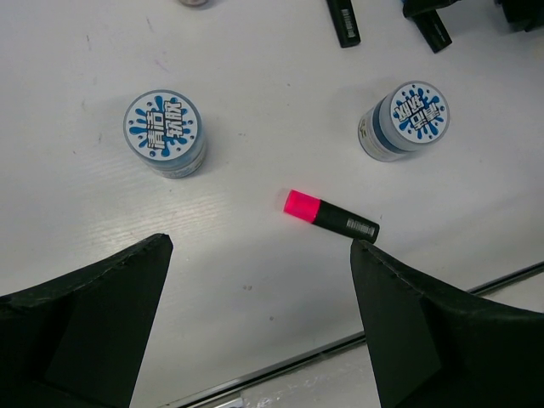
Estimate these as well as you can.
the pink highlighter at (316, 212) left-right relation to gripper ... right
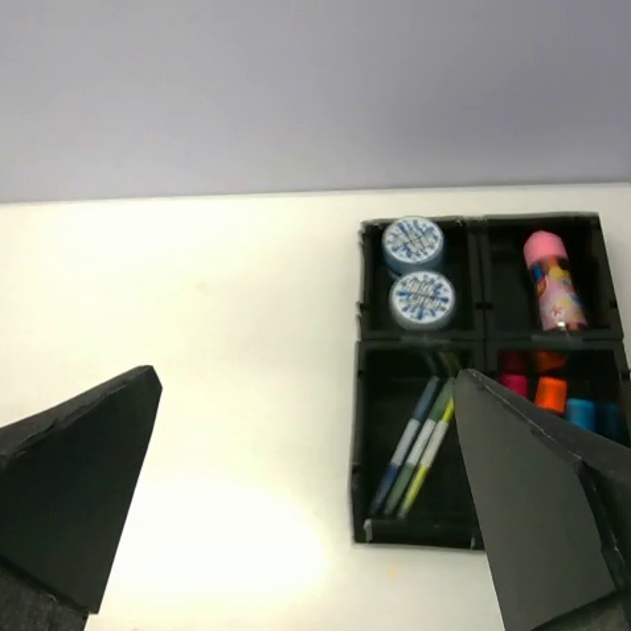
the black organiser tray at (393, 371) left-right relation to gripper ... right
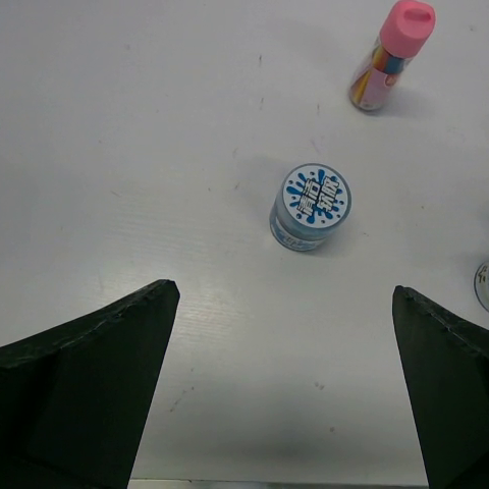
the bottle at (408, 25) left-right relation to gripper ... right
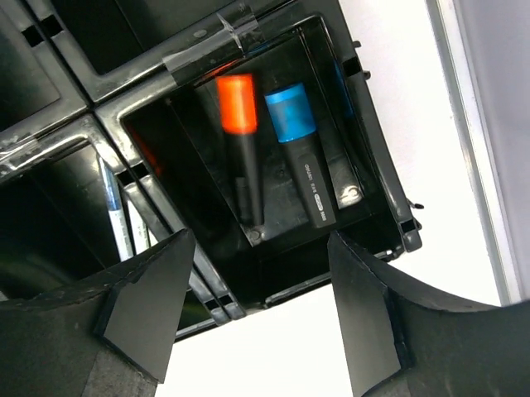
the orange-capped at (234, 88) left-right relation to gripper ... left
